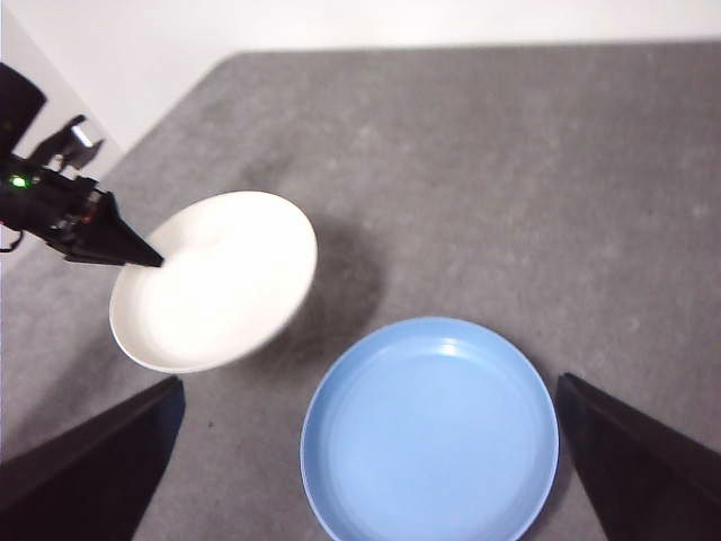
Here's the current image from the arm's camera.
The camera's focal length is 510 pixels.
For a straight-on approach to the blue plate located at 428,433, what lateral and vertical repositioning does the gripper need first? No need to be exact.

5 centimetres to the right / 20 centimetres down

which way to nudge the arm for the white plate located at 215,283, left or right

left

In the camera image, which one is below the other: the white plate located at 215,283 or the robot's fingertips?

the robot's fingertips

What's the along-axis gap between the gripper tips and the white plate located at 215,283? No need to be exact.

35 centimetres

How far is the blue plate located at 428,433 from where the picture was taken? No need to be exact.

41 centimetres

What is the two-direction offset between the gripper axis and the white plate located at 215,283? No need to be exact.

15 centimetres to the left / 12 centimetres down

